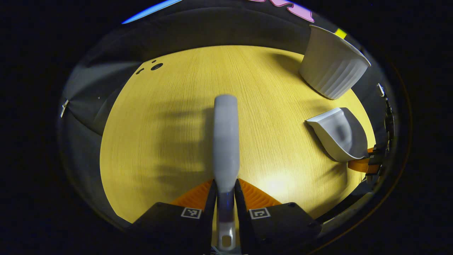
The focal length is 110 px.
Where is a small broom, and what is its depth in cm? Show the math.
Location: (225, 141)
Endpoints: (213, 173), (238, 173)
Apparent size = 238 - 213 = 25 px
Actual size ≈ 2.9 cm
Distance from the camera = focal length · actual size / apparent size = 110 · 2.9 / 25 = 12.8 cm
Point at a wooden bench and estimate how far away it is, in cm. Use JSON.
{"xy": [170, 141], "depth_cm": 21.1}
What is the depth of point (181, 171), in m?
0.188
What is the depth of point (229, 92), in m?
0.261
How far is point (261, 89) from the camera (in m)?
0.273
